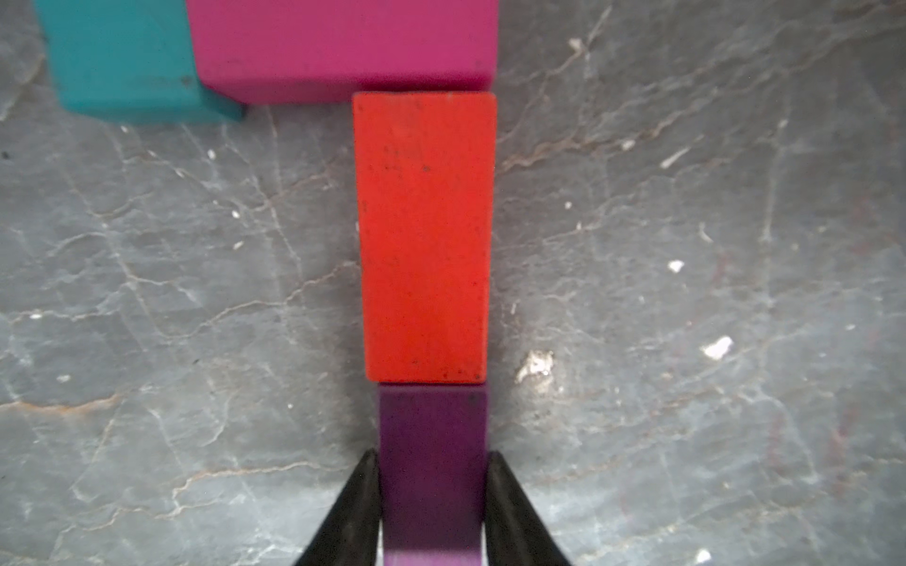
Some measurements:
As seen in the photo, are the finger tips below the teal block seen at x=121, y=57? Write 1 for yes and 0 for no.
1.
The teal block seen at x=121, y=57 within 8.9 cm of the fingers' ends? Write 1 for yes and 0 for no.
0
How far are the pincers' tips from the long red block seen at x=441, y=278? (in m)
I estimate 0.057 m.
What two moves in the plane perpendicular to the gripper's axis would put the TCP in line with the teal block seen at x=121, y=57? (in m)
It's 0.065 m to the left and 0.097 m up.
